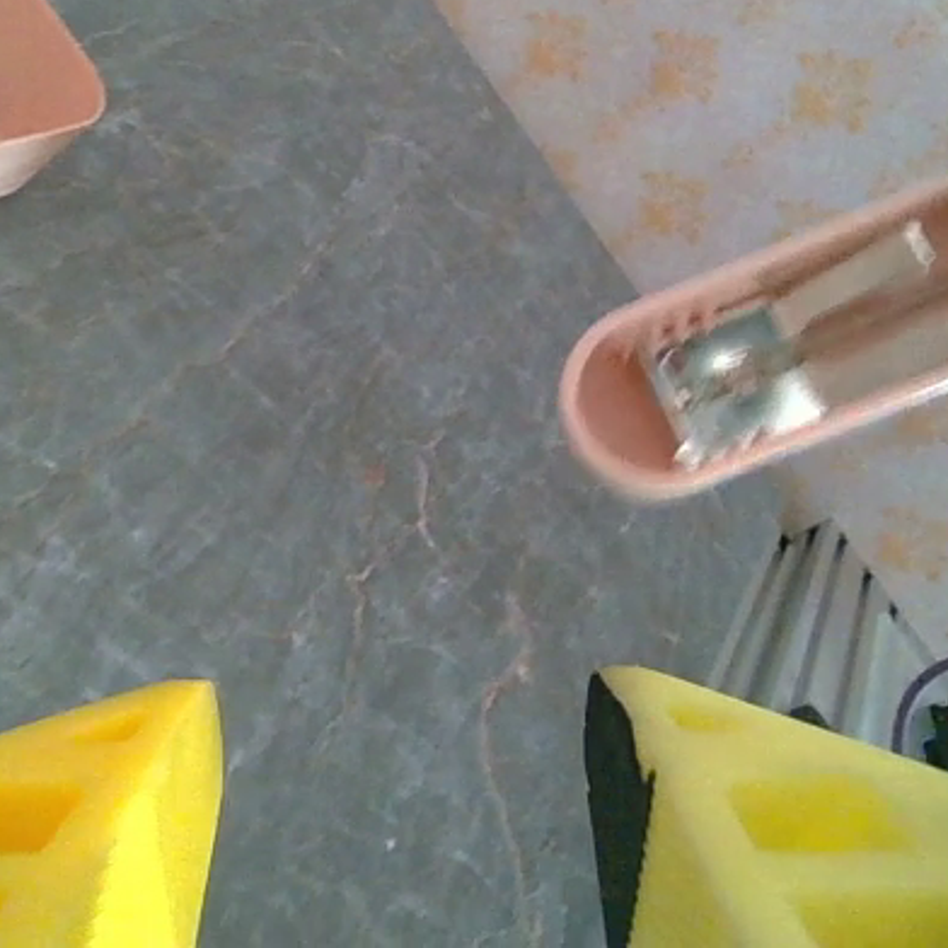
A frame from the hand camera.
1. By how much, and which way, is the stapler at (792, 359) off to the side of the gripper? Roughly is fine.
right 2 inches
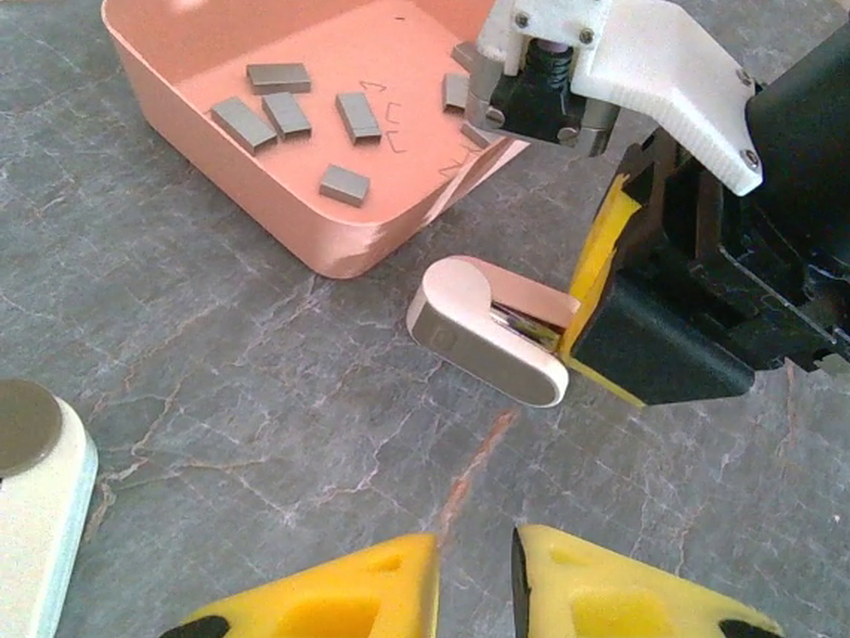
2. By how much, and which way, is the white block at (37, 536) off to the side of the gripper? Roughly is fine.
left 4 inches
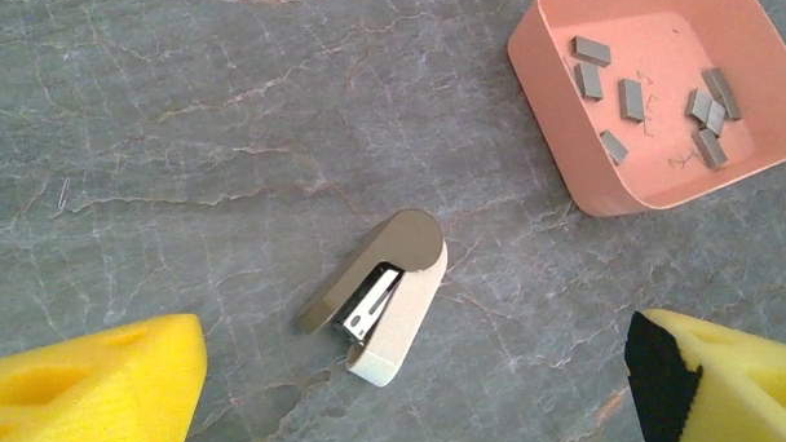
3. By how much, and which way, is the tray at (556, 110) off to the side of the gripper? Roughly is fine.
right 3 inches
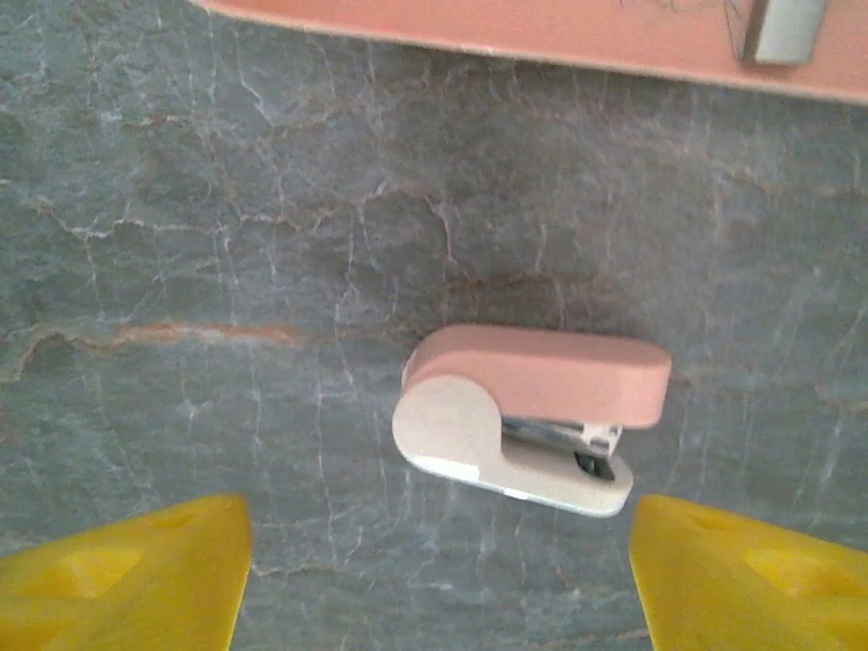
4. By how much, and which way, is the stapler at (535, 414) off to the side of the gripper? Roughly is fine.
right 1 inch
